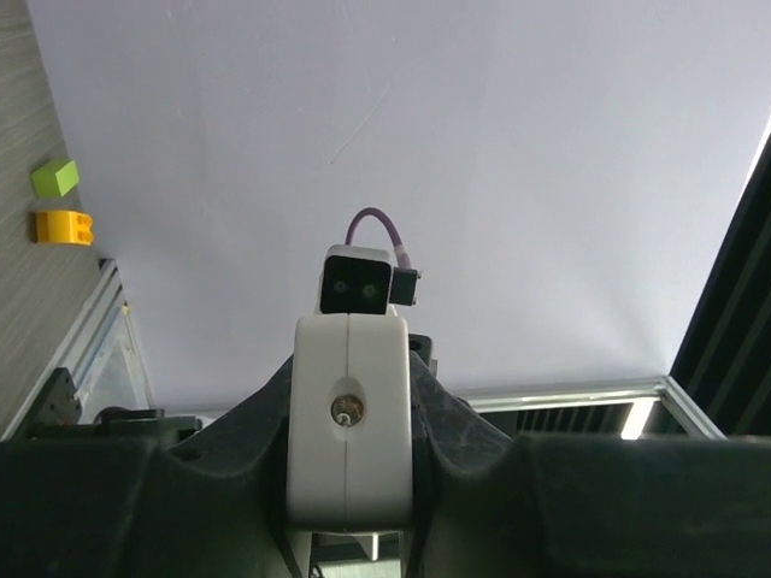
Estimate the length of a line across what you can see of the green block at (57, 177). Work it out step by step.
Actual span ~ 4.5 cm
Edge pixels: (34, 185), (78, 171)
Span in pixels = sqrt((78 - 34)**2 + (185 - 171)**2) = 46 px
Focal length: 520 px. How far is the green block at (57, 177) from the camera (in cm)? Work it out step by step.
Distance from the camera = focal length * actual span / span in pixels = 520 * 4.5 / 46 = 50.9 cm
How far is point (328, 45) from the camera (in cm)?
59.6
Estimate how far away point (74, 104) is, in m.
0.589
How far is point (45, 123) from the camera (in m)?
0.545
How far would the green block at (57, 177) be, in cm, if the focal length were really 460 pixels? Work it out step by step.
Distance from the camera = focal length * actual span / span in pixels = 460 * 4.5 / 46 = 45.0 cm
